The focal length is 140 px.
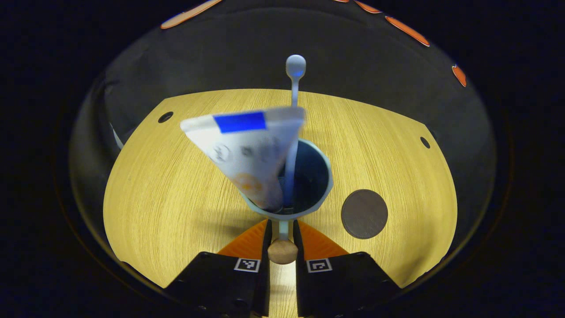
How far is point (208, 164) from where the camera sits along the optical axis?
11.19 inches

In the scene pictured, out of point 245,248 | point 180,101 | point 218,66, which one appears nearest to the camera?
point 245,248

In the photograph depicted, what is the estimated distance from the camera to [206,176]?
0.876ft

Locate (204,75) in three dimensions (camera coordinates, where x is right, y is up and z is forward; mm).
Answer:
(-247, 310, 317)

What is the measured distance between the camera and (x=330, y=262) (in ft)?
0.207

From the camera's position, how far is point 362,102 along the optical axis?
40.7 cm

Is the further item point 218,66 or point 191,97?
point 191,97

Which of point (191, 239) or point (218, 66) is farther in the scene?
point (218, 66)

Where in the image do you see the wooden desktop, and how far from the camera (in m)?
(176,212), 0.211 m

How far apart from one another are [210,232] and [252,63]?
1.514ft

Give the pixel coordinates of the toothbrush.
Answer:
(295, 68)

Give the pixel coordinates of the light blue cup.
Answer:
(324,185)

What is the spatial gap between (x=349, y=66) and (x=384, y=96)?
18.8 centimetres

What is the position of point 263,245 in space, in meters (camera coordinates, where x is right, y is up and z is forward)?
(-0.015, -0.075, 0.092)

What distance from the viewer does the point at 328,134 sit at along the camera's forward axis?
0.330m

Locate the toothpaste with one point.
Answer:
(247, 154)

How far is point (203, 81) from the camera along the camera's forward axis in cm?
33.8

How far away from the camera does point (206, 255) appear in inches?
2.52

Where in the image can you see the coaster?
(364, 213)

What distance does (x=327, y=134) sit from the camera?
330 mm

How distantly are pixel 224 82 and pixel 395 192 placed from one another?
0.588m

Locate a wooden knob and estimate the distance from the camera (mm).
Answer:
(282,251), 88 mm
